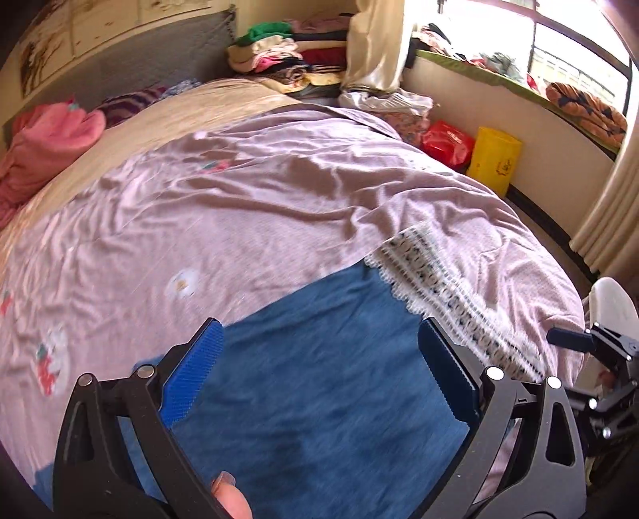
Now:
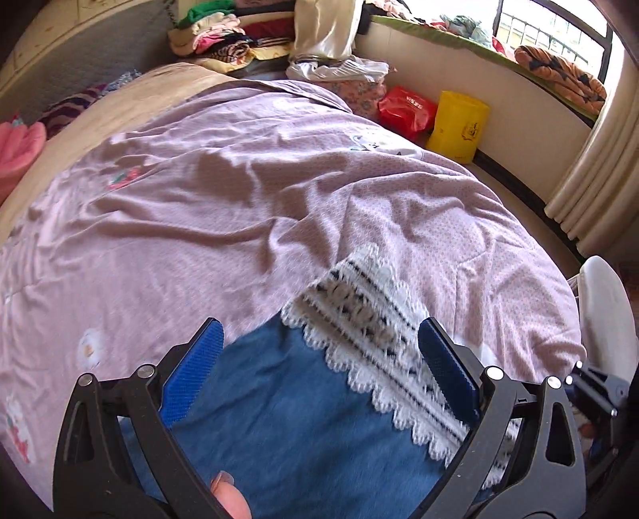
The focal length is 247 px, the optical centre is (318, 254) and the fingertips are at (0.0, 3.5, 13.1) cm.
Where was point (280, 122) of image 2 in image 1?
[350, 143]
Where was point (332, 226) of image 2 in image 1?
[395, 215]
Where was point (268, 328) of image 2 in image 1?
[354, 268]
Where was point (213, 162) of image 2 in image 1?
[303, 164]
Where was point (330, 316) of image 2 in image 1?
[397, 261]
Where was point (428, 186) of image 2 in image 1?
[461, 198]
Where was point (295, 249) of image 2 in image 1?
[369, 227]
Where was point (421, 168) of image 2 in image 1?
[456, 185]
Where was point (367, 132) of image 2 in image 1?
[417, 158]
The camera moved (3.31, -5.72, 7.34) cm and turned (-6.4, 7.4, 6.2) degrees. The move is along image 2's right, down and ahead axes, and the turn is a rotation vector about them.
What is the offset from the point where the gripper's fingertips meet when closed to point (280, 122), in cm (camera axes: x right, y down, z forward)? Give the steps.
In image 1: (350, 143)
Lens distortion: too large to triangulate
Depth by eye: about 28.3 cm
Right of the camera: about -5.0 cm
Down from the camera: about -17.0 cm
From the fingertips = (right, down, depth) - fingertips = (-5.0, -17.0, 28.3) - (0.0, 3.5, 13.1) = (-5.0, -20.5, 15.2) cm
Would the fingertips close on that exact spot? no
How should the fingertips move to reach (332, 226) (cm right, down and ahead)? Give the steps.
In image 1: (395, 215)
Lens distortion: small
Without the rotation = (395, 215) rotated by (6.4, -7.4, -6.2) degrees = (357, 181)
Shift in y = 181 - 226 = -45 px
Pixels from centre = 181 - 254 = -73 px
Depth = (focal length * move down - pixels from centre * move ahead) / shift = (247 * (-5.72) - (-73) * 7.34) / (-45) = (-1412.84 - (-535.82)) / (-45) = -877.02 / (-45) = 19.5 cm
Right of the camera = (x - centre x) * depth / focal length = (332 - 318) * 19.5 / 247 = 1.1 cm
Down from the camera = (y - centre y) * depth / focal length = (226 - 254) * 19.5 / 247 = -2.2 cm
From the fingertips = (right, down, depth) - fingertips = (1.1, -2.2, 19.5) - (0.0, 3.5, 13.1) = (1.1, -5.7, 6.4) cm
Would the fingertips close on that exact spot? no
